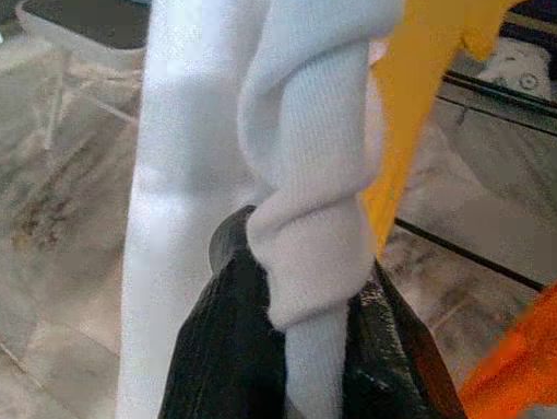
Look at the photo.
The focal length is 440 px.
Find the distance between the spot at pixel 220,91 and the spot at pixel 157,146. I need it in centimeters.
2.2
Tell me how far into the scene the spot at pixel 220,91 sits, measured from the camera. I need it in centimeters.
9.9
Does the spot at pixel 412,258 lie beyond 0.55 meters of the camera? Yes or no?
yes
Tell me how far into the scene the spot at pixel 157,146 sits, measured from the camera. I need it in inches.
4.3
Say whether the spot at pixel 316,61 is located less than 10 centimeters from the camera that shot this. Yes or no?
yes
